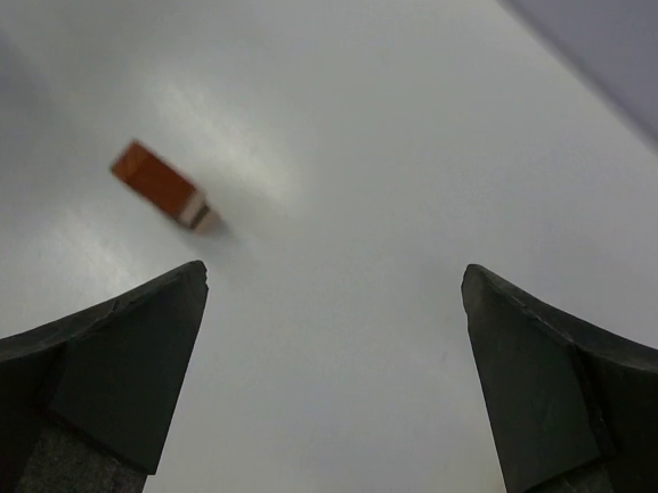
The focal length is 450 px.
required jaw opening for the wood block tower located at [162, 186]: 0.031 meters
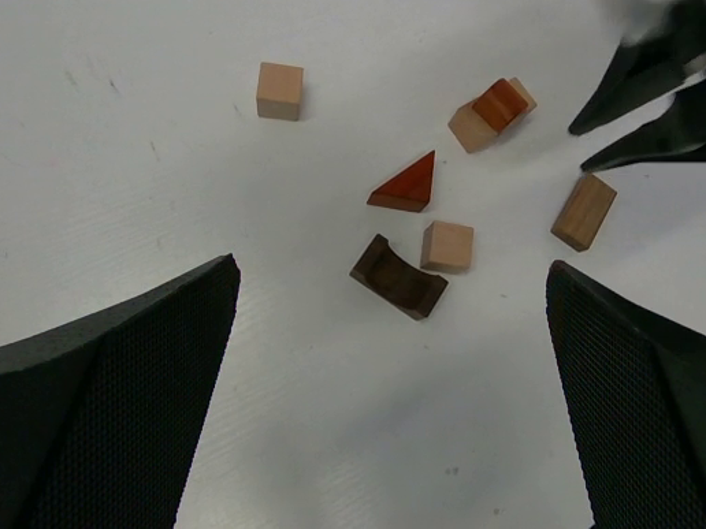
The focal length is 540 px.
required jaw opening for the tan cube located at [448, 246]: 0.035 meters
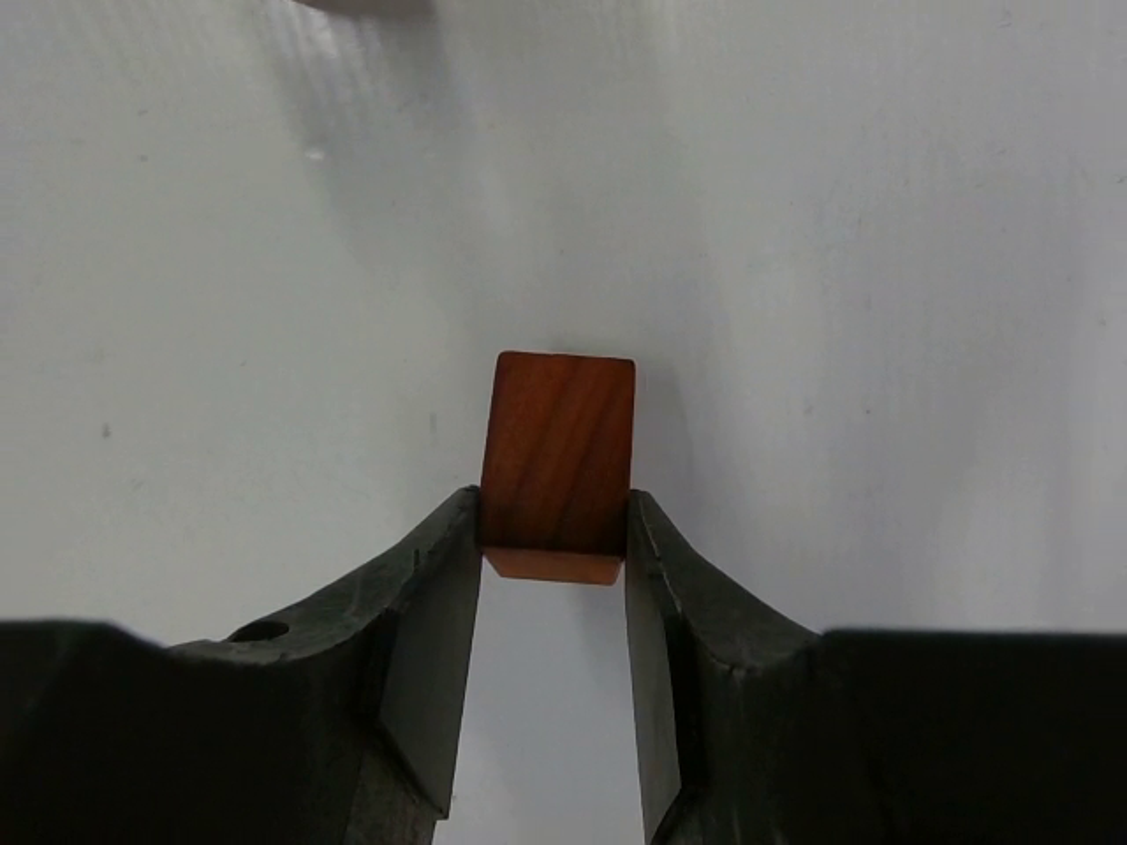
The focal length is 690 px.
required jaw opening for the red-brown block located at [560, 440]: 0.029 meters
